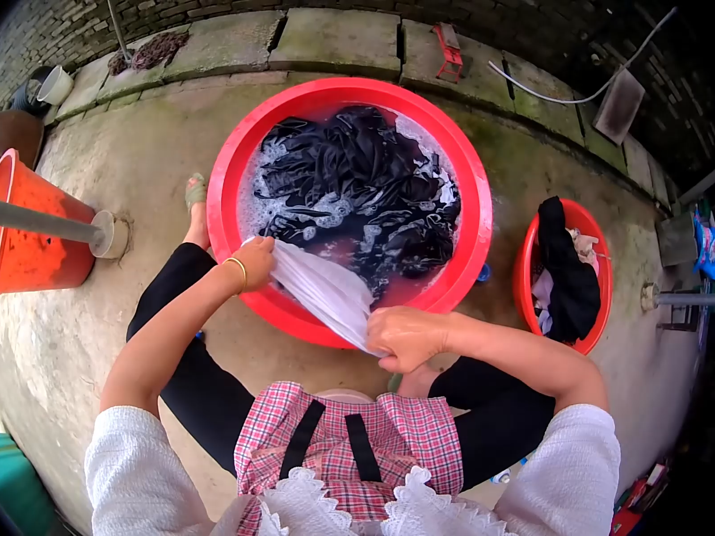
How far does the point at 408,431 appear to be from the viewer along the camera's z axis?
1.354ft

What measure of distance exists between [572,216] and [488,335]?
80.8 cm

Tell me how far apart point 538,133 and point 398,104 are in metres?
0.772

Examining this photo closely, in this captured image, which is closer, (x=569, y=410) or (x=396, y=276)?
(x=569, y=410)

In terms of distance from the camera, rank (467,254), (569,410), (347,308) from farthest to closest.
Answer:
1. (467,254)
2. (347,308)
3. (569,410)

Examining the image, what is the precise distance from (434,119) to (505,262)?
0.519 m

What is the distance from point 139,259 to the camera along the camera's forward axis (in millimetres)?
716

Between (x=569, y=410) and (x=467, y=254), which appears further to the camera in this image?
(x=467, y=254)

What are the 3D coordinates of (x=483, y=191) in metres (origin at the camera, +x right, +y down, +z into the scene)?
(0.334, -0.201, 0.656)

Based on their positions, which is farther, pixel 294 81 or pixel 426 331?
pixel 294 81

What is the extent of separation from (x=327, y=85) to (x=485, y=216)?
1.873 ft

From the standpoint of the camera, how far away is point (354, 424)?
1.424 feet

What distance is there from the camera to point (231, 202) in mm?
620

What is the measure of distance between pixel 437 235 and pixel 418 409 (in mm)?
423

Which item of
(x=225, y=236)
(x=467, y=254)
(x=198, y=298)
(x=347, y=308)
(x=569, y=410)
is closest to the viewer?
(x=569, y=410)

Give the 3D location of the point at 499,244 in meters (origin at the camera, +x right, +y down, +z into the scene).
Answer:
(0.489, -0.081, 0.860)

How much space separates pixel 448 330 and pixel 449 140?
0.587 metres

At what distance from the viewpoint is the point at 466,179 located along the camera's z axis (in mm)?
690

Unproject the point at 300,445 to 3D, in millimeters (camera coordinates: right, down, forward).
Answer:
(-94, 302, 391)

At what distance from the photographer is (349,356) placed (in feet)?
2.590

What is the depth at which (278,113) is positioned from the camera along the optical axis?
2.261 feet

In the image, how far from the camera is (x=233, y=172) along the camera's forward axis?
0.611 meters

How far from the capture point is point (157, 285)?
1.378ft
